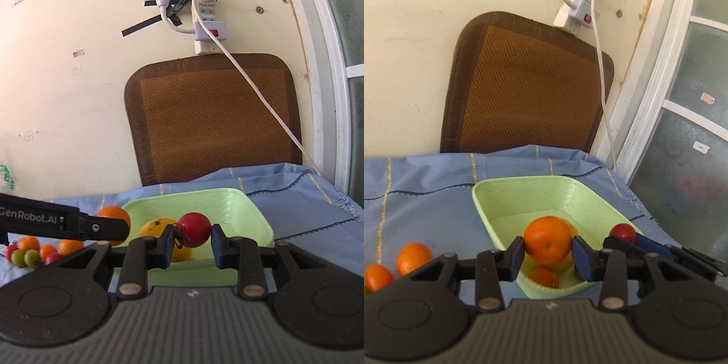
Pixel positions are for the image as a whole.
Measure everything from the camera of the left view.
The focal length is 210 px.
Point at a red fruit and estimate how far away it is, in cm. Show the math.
Position in the image: (196, 230)
Edges: (189, 213), (200, 245)
Apparent size = sqrt((200 - 189)^2 + (245 - 213)^2) = 34 px
True size ≈ 2.4 cm
Distance from the camera = focal length * true size / apparent size = 210 * 2.4 / 34 = 14.8 cm
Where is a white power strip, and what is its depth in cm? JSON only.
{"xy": [210, 31], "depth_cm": 32.7}
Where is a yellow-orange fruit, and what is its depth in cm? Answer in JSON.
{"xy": [154, 227], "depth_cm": 20.3}
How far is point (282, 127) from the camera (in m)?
0.432
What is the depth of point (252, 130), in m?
0.433
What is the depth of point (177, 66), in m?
0.381
